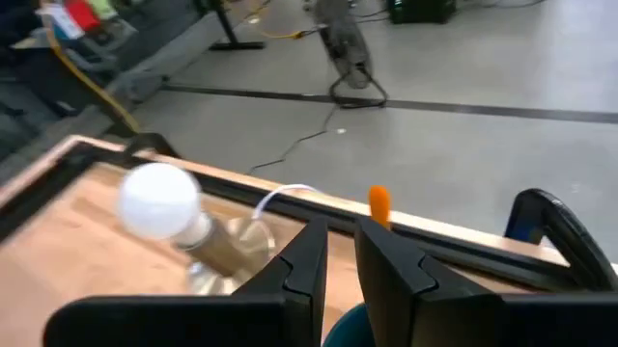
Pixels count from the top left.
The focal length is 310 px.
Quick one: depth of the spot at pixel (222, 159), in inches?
The camera is 74.7 in from the spot at pixel (222, 159).
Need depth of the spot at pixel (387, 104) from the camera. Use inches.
Looks like 72.0 in.
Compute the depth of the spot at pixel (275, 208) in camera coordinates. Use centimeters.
Somewhere near 35.7 cm.
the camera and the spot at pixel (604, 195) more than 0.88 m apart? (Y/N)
Y.
